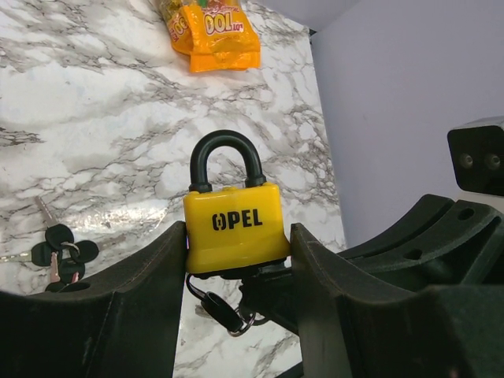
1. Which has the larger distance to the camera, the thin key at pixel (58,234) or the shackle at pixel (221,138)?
the thin key
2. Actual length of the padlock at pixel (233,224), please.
62 mm
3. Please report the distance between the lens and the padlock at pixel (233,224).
136 mm
